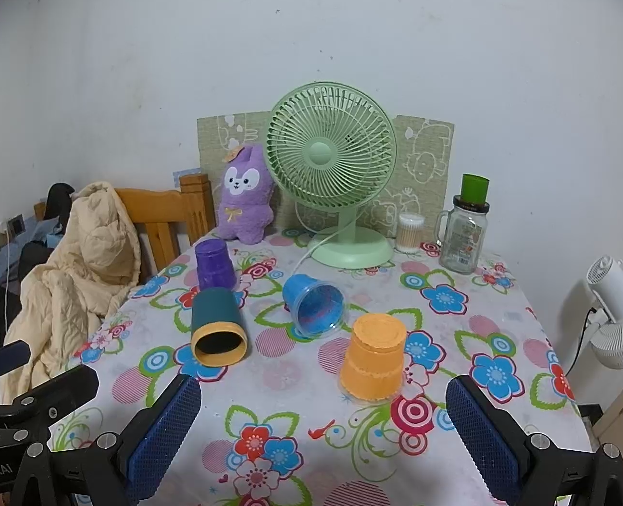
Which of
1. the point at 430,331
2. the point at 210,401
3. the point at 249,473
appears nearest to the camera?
the point at 249,473

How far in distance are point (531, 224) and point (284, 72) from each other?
67.2cm

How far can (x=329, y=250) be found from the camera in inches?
22.34

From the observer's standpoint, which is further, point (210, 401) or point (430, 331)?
point (430, 331)

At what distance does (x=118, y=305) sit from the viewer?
0.63 m

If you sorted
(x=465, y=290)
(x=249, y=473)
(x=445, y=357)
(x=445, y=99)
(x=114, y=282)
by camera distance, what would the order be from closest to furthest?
(x=249, y=473) < (x=445, y=357) < (x=465, y=290) < (x=445, y=99) < (x=114, y=282)

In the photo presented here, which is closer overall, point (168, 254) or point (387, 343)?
point (387, 343)

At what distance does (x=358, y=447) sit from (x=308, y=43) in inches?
28.24

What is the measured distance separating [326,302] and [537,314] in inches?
26.51

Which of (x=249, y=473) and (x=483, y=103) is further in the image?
(x=483, y=103)

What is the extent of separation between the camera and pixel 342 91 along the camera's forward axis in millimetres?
392

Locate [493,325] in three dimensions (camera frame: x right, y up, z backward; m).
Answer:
(0.280, -0.103, -0.382)

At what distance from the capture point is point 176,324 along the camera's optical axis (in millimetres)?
401

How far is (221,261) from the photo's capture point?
45.2 cm

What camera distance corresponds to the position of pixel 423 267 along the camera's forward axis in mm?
547

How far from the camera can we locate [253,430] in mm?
249

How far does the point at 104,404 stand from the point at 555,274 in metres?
0.98

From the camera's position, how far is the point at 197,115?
654mm

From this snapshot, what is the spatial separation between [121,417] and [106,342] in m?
0.15

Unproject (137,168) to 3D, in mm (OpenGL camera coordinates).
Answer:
(-511, 266, -746)

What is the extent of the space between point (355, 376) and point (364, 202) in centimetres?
29.3

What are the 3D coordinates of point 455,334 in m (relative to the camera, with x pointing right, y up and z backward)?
(0.203, -0.110, -0.370)

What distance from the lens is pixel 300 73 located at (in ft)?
1.87
